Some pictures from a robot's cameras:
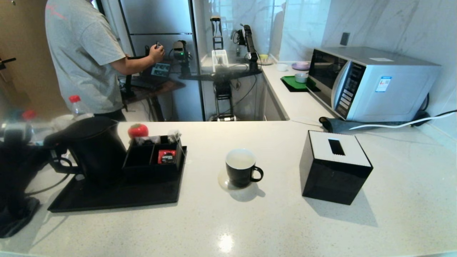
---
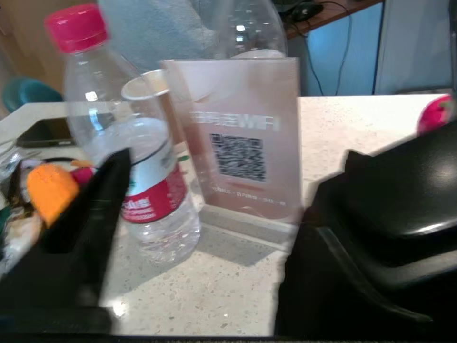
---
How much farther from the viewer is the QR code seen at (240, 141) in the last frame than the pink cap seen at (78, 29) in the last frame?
Approximately 7.5 centimeters.

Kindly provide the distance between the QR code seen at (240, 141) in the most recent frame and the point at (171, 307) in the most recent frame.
Approximately 14.2 centimeters.

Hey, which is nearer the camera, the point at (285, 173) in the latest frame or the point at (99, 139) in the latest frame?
The point at (99, 139) in the latest frame.

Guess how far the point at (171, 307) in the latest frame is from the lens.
Approximately 24.2 centimeters.

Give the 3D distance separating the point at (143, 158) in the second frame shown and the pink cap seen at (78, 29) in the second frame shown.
Approximately 8.4 centimeters.

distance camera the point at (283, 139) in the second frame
Approximately 22.2 centimeters.

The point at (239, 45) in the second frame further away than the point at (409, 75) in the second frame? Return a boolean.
False

